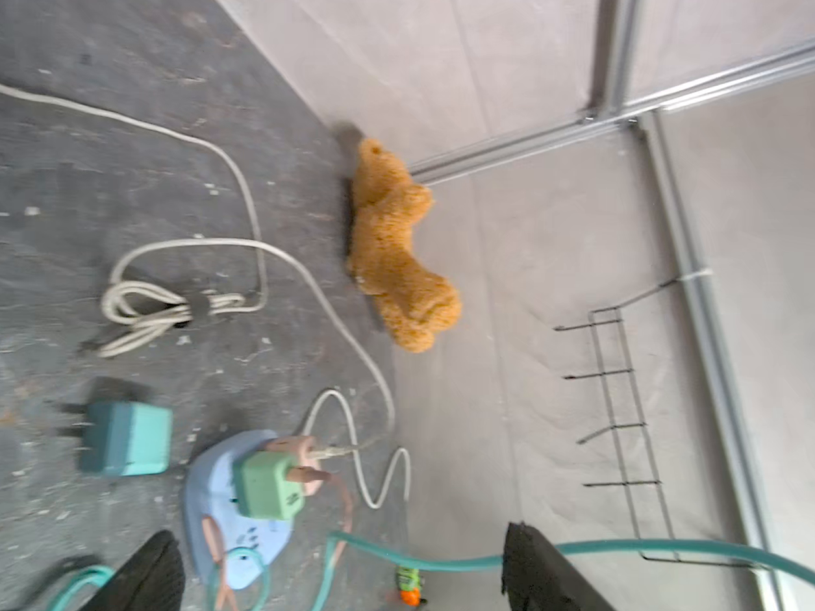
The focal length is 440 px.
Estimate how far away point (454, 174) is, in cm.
85.5
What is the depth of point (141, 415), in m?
0.27
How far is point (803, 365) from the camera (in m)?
0.58
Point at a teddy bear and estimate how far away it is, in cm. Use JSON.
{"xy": [418, 304], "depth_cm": 57.3}
